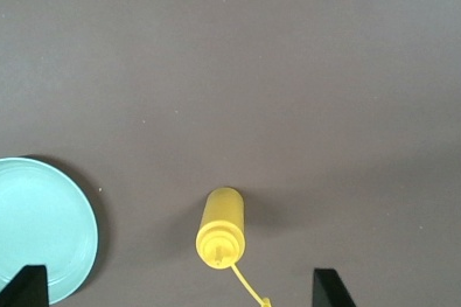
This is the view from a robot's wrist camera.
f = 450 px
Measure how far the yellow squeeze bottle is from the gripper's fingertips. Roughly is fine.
269 mm
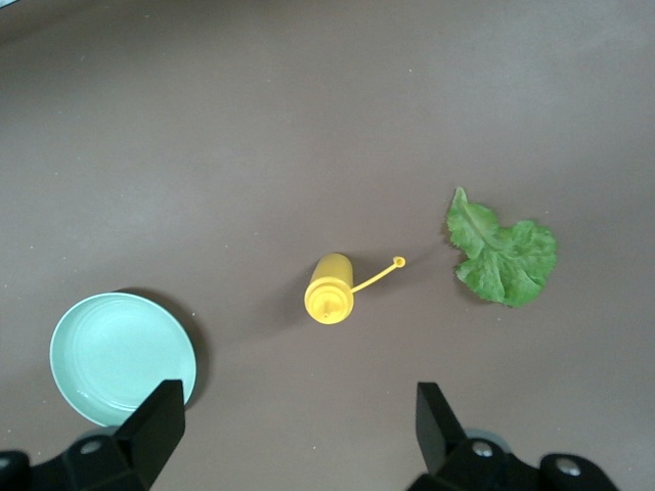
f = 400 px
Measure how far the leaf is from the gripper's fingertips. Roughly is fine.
413 mm
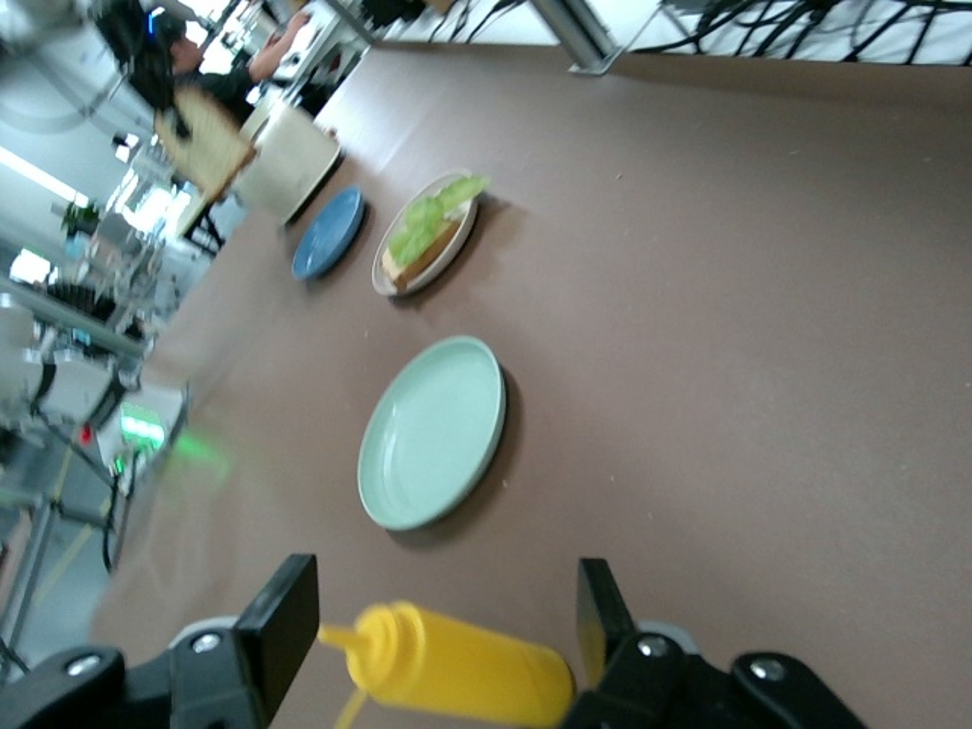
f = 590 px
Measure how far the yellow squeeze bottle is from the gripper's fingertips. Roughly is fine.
155 mm
